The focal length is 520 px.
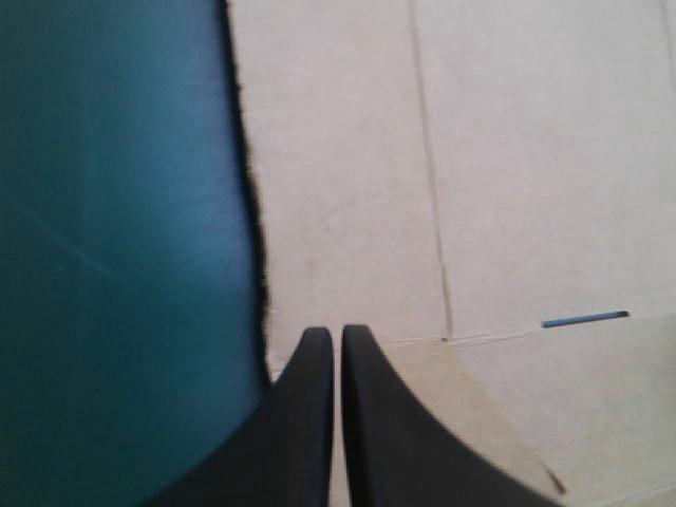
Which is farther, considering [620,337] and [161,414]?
[620,337]

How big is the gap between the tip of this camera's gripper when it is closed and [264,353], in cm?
13.8

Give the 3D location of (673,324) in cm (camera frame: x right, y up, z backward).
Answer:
(20.8, -6.0, -32.3)

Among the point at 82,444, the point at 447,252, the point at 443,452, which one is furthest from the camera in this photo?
the point at 447,252

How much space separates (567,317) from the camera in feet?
0.99

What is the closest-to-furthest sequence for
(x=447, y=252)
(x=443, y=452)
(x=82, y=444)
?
(x=443, y=452) < (x=82, y=444) < (x=447, y=252)

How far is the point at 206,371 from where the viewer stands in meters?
0.24

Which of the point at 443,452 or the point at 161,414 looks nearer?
the point at 443,452

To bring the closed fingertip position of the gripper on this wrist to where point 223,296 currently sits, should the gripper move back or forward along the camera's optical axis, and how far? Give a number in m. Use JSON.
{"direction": "forward", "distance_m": 0.126}

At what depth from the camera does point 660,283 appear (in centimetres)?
32.2

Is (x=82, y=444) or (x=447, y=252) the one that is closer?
(x=82, y=444)

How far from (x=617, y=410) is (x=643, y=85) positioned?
198 millimetres

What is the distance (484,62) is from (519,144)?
1.97 inches

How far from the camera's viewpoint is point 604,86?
0.32 meters

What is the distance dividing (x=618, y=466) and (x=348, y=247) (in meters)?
0.21

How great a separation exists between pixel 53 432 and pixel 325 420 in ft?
0.62

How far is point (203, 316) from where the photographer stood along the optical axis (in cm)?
24.3

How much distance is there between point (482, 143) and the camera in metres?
0.29

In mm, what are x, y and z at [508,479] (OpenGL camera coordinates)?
(21, -31, -64)

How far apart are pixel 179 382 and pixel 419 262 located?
0.13 meters

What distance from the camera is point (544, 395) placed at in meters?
0.29

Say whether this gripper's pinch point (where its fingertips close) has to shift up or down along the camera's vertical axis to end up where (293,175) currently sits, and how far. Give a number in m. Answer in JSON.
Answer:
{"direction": "up", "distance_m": 0.057}

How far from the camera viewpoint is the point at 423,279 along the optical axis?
277 millimetres

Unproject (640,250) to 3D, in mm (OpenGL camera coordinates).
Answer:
(185, -14, -319)

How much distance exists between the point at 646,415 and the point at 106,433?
0.977 feet

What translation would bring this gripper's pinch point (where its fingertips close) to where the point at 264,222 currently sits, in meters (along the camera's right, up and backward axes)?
(-0.035, 0.034, -0.135)

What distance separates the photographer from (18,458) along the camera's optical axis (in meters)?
0.22
